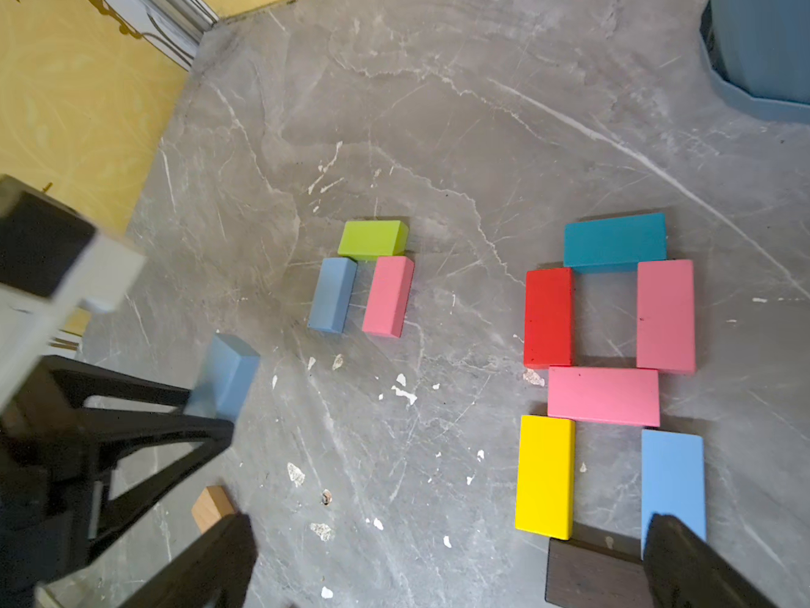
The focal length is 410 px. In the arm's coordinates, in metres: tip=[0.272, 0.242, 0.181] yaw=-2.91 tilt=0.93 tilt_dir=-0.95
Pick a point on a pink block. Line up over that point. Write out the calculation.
Pink block: at (592, 395)
Spot straight below the gripper: (573, 502)
Error right in the picture ≈ 0.017 m
Error up in the picture ≈ 0.054 m
Picture right, in the arm's axes = (cos(yaw), sin(yaw)) = (cos(-2.91), sin(-2.91)) = (-0.973, -0.230)
Picture up, in the arm's axes = (-sin(yaw), cos(yaw)) = (0.230, -0.973)
Move = error right · picture right + error up · picture up = 0.017 · (-0.973, -0.230) + 0.054 · (0.230, -0.973) = (-0.004, -0.056) m
New position = tip + move = (0.272, 0.242) + (-0.004, -0.056) = (0.268, 0.186) m
Length of the move = √((-0.004)² + (-0.056)²) = 0.056 m
Lined up already (within 0.02 m)? 0.056 ≥ 0.02, so no
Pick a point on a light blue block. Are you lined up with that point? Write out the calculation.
Light blue block: at (673, 451)
Spot straight below the gripper: (573, 502)
Error right in the picture ≈ 0.053 m
Error up in the picture ≈ 0.024 m
Picture right, in the arm's axes = (cos(yaw), sin(yaw)) = (cos(-2.91), sin(-2.91)) = (-0.973, -0.230)
Picture up, in the arm's axes = (-sin(yaw), cos(yaw)) = (0.230, -0.973)
Move = error right · picture right + error up · picture up = 0.053 · (-0.973, -0.230) + 0.024 · (0.230, -0.973) = (-0.046, -0.036) m
New position = tip + move = (0.272, 0.242) + (-0.046, -0.036) = (0.226, 0.206) m
Length of the move = √((-0.046)² + (-0.036)²) = 0.058 m
Lined up (within 0.02 m)? 0.058 ≥ 0.02, so no
